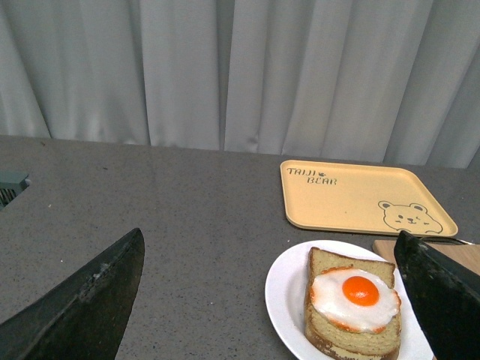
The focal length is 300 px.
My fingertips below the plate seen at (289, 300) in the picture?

No.

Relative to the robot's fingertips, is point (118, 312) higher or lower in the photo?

Lower.

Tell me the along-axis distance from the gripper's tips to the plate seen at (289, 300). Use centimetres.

17.5 centimetres.

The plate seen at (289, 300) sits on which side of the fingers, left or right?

Right.

